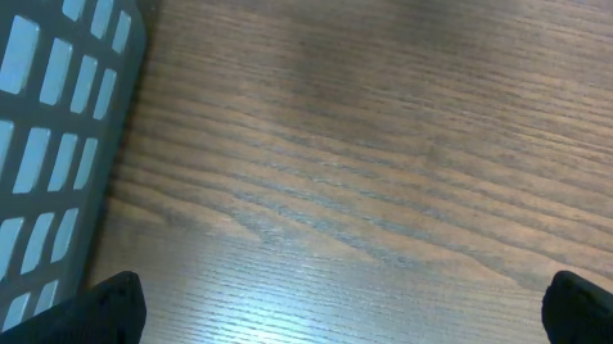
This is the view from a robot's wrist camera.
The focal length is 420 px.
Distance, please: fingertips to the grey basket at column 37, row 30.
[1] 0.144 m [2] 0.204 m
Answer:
1
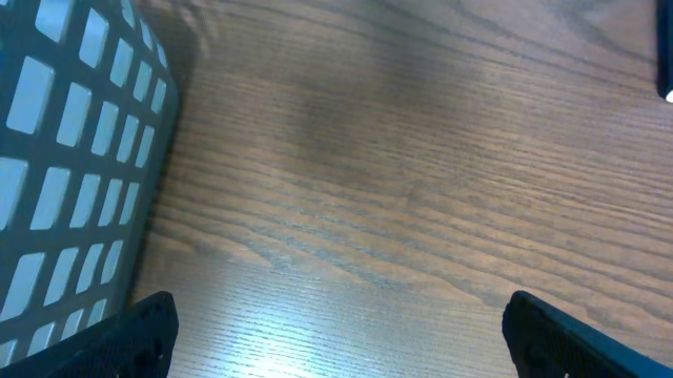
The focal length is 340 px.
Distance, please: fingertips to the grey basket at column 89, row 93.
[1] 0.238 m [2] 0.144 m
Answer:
2
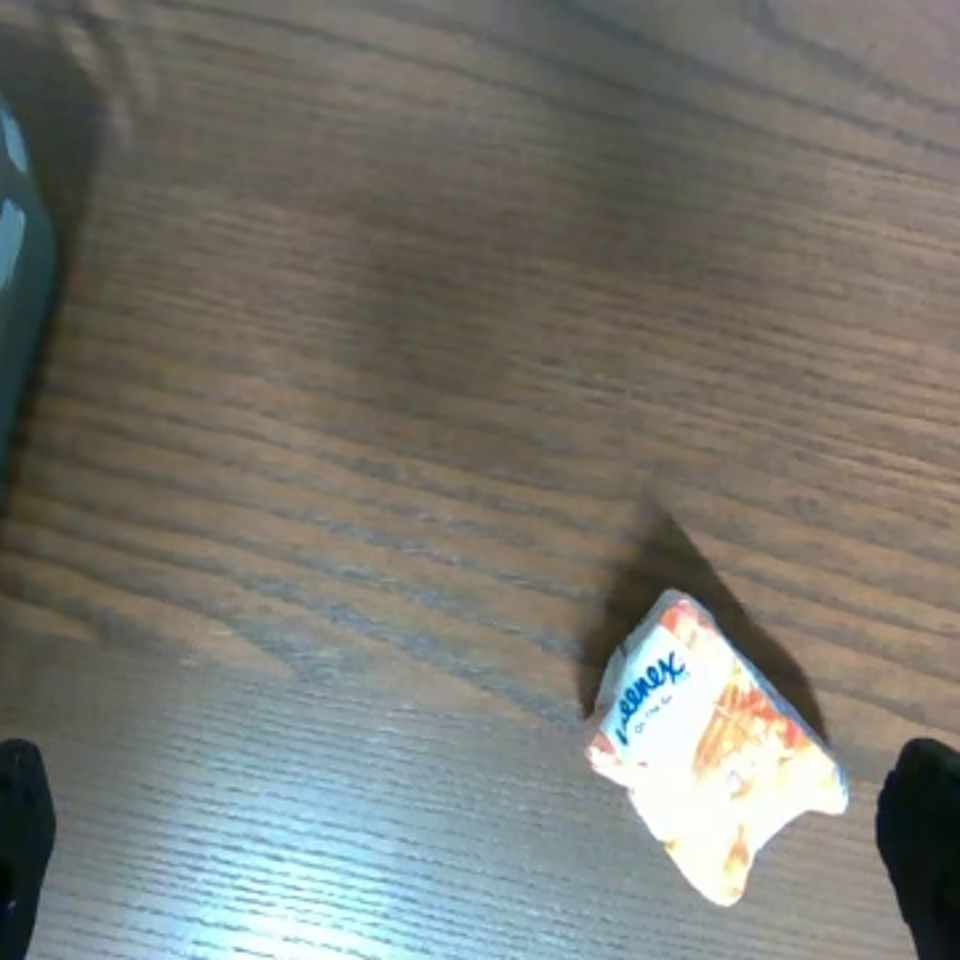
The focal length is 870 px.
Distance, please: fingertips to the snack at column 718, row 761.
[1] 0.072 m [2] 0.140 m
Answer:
2
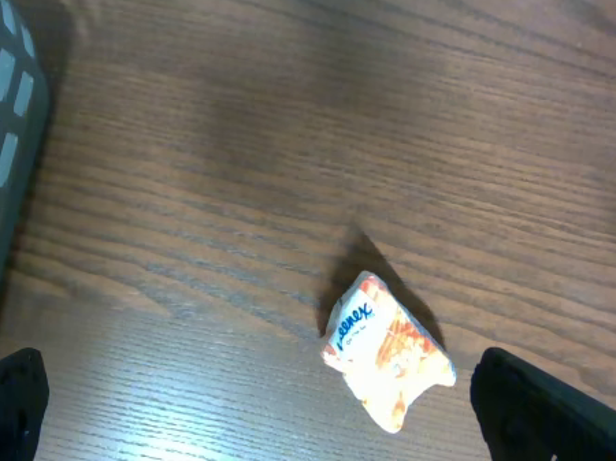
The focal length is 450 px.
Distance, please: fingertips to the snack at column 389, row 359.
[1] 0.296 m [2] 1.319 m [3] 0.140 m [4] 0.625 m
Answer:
3
